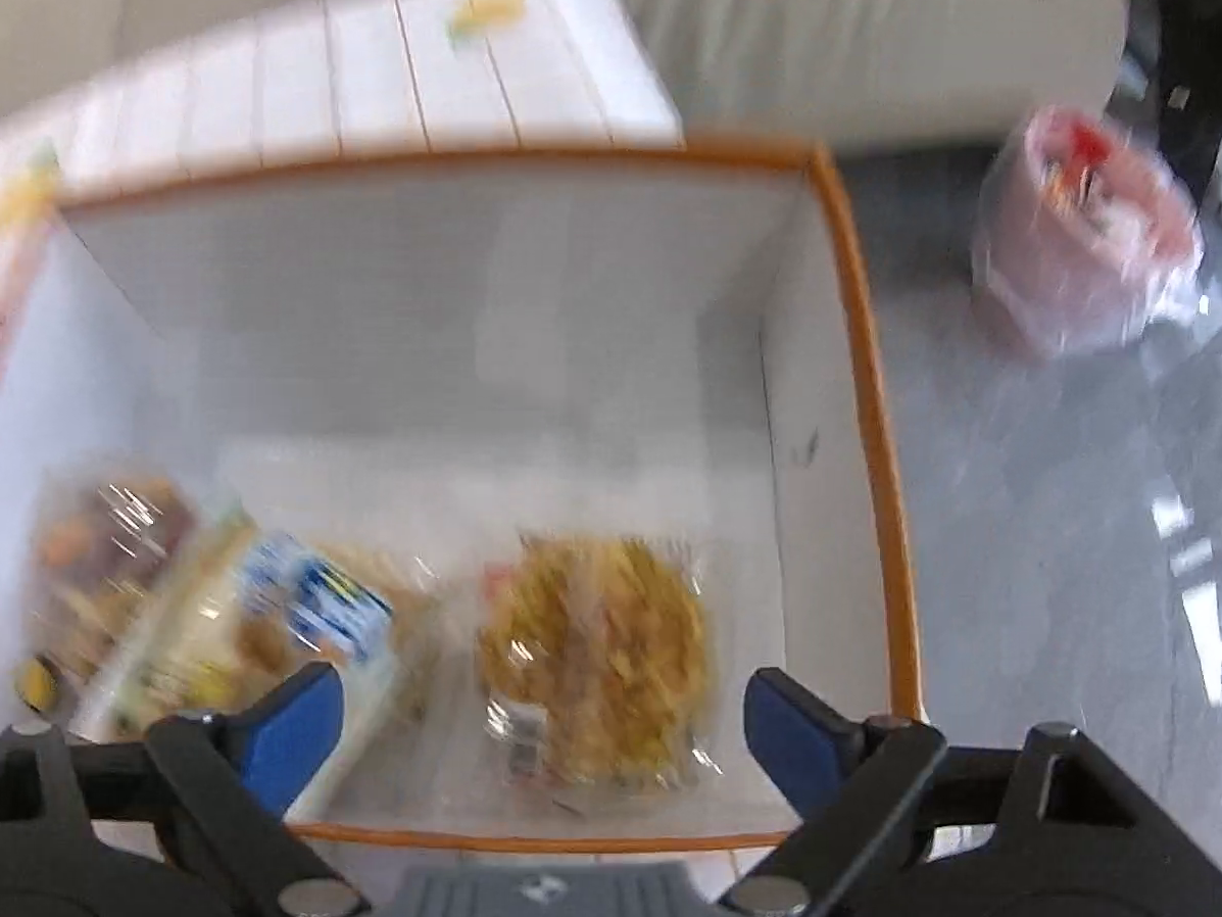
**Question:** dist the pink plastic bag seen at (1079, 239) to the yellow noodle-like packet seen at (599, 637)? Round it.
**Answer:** 62 cm

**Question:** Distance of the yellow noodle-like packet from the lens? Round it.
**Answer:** 26 cm

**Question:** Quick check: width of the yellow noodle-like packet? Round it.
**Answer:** 8 cm

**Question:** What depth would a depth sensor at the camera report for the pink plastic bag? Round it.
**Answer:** 55 cm

